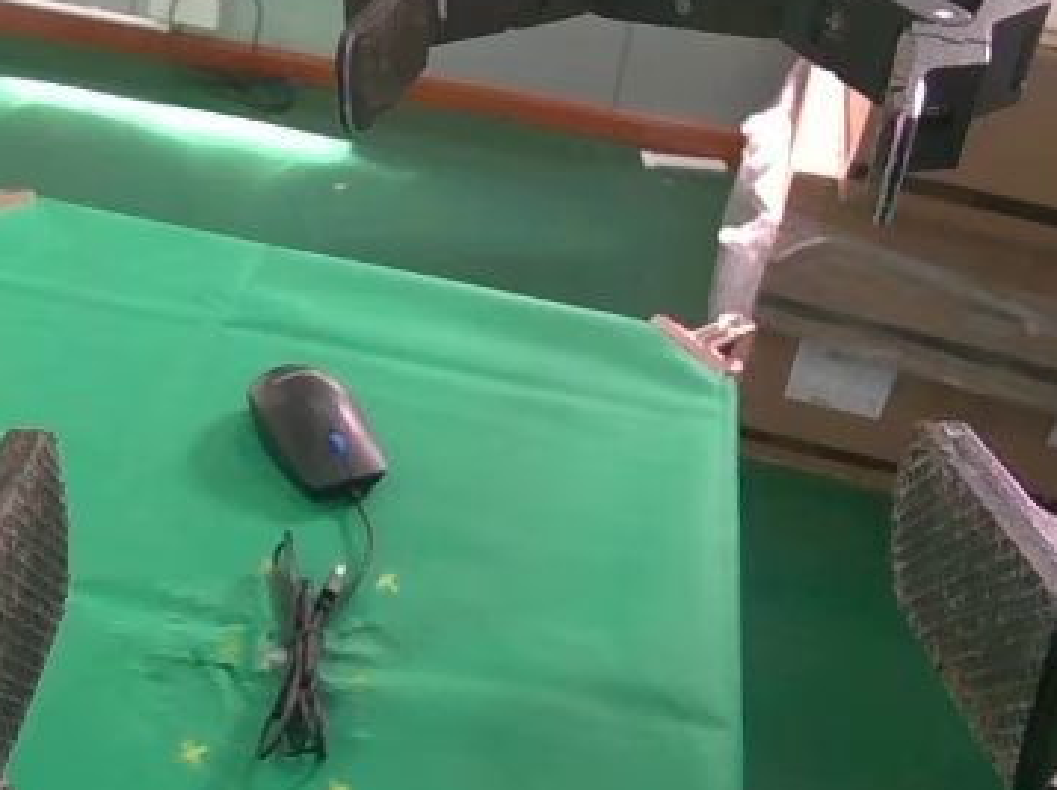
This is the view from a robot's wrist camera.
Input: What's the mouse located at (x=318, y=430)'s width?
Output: Around 2.3in across.
